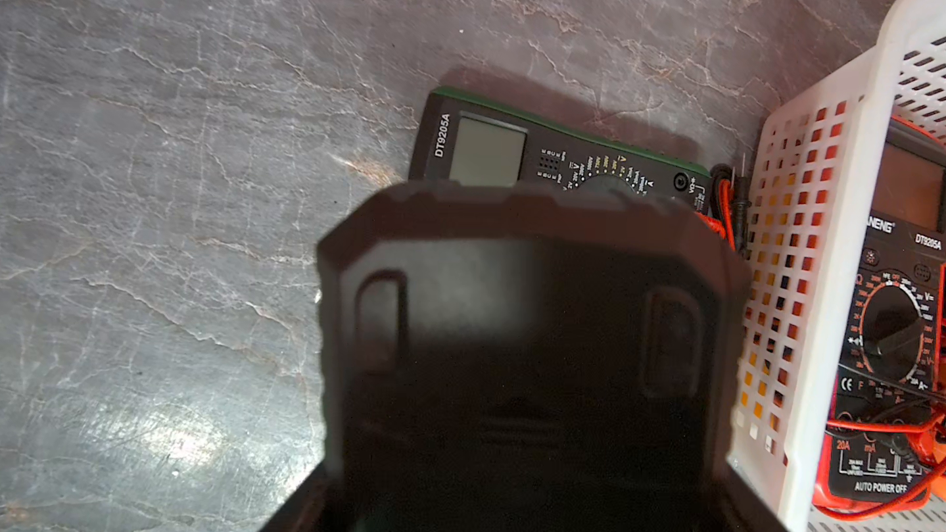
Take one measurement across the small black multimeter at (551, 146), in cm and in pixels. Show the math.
True span ≈ 15.5 cm
Edges: (418, 131), (695, 164)
Apparent span = √((695 − 418)² + (164 − 131)²) = 279 px
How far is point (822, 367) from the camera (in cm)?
18.0
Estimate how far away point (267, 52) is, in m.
0.216
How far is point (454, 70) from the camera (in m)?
0.240
